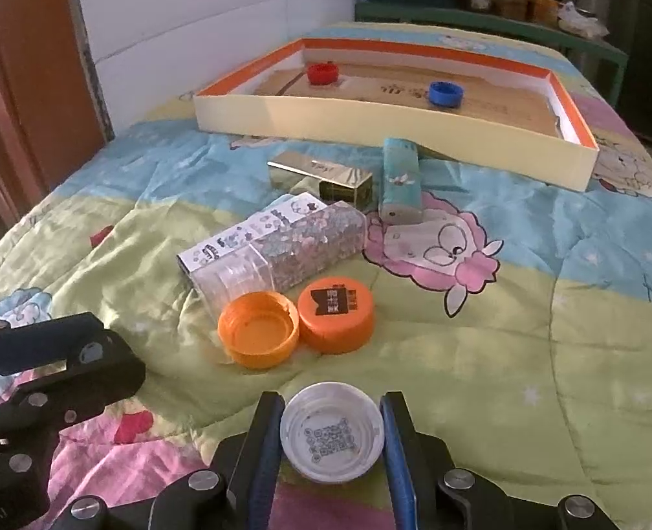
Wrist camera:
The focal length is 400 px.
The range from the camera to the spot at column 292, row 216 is 195 mm.
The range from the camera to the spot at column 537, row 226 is 198 mm.
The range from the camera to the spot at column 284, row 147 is 260 mm.
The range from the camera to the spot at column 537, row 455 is 110 mm.
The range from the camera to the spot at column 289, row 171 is 222 mm.
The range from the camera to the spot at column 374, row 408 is 106 mm.
